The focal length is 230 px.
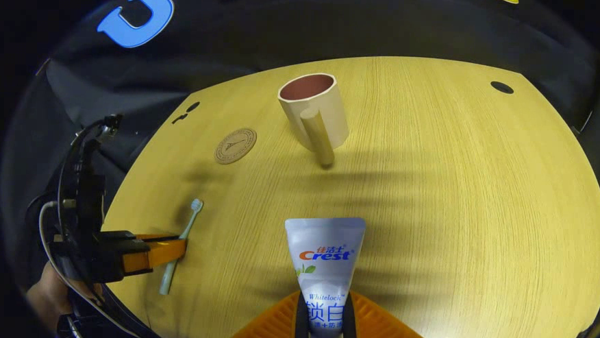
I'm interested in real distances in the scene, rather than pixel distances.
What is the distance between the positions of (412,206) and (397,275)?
0.298 ft

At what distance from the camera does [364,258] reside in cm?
20.4

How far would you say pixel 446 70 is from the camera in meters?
0.375

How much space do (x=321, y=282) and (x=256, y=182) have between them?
233 millimetres

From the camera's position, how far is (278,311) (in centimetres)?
10.1

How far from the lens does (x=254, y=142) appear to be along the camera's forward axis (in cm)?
39.3

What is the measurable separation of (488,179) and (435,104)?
0.180m

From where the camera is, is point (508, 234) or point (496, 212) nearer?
point (508, 234)

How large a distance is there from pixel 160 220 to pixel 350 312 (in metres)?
0.405

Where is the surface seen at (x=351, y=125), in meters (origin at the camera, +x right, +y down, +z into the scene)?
(0.081, -0.081, 0.341)

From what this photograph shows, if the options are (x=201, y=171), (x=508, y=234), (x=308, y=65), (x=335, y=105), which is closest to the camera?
(x=508, y=234)

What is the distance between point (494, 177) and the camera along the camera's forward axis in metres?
0.200

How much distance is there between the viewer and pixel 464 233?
0.581ft

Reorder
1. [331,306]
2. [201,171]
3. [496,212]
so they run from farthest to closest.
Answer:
[201,171] > [496,212] > [331,306]

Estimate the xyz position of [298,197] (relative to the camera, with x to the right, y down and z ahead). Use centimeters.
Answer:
(-0.2, 4.2, 28.3)

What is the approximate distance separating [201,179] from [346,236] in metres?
0.328

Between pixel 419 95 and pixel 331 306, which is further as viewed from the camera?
pixel 419 95

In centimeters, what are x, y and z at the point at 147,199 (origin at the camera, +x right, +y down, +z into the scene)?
(-36.6, 6.7, 42.9)

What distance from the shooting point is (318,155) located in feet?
0.920

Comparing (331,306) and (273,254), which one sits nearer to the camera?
(331,306)

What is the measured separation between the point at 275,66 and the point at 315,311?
0.678m

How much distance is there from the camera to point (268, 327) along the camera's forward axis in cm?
8.3

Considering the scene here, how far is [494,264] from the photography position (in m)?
0.139
